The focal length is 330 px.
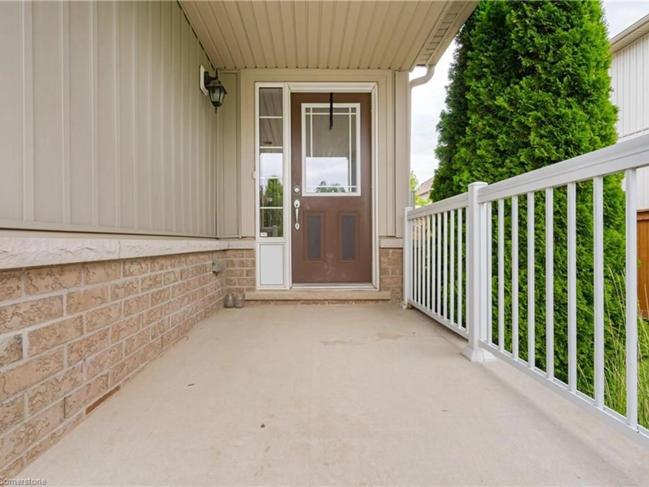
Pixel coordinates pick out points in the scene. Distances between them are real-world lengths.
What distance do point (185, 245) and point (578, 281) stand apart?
294 centimetres

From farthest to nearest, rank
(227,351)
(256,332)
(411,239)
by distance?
(411,239)
(256,332)
(227,351)

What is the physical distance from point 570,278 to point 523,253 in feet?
5.75

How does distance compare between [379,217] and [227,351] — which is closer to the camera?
[227,351]

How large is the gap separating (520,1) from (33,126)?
11.1 feet

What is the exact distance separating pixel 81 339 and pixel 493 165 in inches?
117

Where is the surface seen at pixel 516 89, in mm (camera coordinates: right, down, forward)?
(1514, -1215, 2704)

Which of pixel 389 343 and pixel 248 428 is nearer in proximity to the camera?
pixel 248 428

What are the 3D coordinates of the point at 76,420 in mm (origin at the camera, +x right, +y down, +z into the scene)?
(-887, 633, 1156)

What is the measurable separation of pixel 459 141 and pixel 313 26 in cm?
158

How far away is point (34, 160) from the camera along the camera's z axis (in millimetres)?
1051

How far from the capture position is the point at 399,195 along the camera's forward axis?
11.3ft

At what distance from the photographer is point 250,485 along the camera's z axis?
2.91 ft

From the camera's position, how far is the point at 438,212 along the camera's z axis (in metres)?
2.44

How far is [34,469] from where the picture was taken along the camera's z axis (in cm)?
93

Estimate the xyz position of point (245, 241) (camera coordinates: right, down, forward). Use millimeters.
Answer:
(-803, -16, 3341)

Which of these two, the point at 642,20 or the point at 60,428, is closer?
the point at 60,428

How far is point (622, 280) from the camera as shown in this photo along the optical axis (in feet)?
9.21

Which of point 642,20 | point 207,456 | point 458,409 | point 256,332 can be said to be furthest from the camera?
point 642,20

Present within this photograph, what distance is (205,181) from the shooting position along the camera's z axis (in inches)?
114

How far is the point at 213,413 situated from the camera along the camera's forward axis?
123 cm

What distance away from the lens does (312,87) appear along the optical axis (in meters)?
3.40

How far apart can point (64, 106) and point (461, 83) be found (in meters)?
3.15
